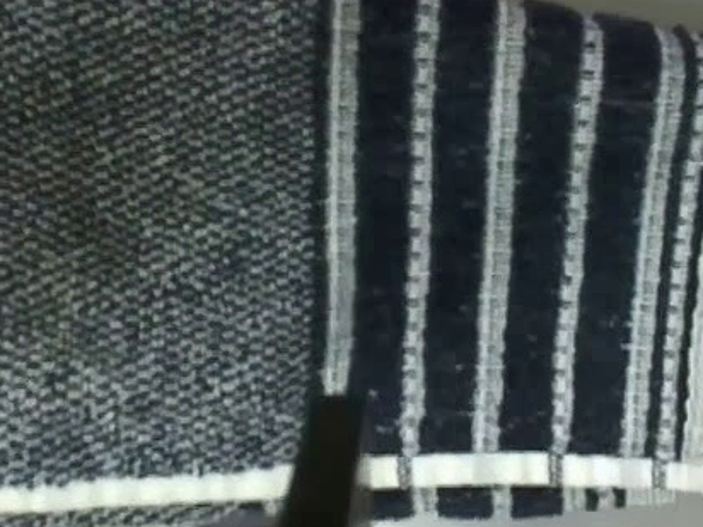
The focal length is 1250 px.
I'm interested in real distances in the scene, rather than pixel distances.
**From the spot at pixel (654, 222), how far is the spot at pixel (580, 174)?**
2.2 cm

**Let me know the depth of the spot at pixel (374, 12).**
29.3 cm

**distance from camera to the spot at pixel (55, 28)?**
29.5 cm

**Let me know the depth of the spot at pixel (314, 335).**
30.5 cm

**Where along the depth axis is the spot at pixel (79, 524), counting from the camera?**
31.5 cm

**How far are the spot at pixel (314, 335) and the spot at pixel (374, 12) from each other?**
7.8 cm

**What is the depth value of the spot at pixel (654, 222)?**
30.0 cm

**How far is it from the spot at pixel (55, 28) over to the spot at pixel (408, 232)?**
9.3 cm

